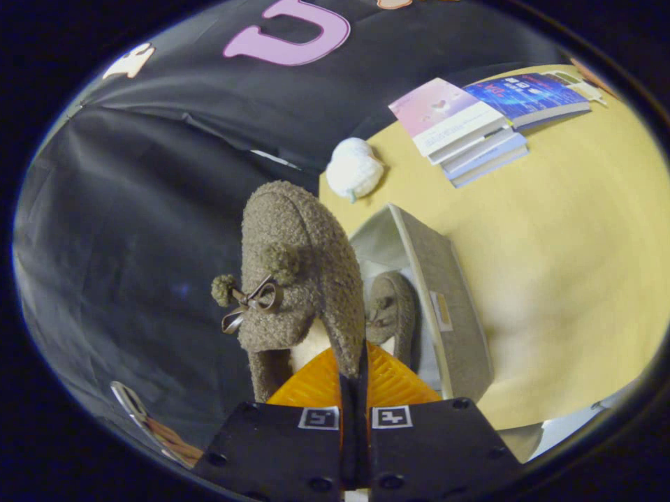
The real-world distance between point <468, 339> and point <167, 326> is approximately 60.3 cm.
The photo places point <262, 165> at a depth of 76.4 cm.
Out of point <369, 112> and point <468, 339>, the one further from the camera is point <369, 112>.
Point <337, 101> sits 60.3 cm from the camera.
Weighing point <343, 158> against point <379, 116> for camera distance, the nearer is point <343, 158>.
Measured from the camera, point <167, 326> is 41.6 cm away.
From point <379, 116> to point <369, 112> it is 4.1 cm.
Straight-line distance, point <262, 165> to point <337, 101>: 37.5 cm.
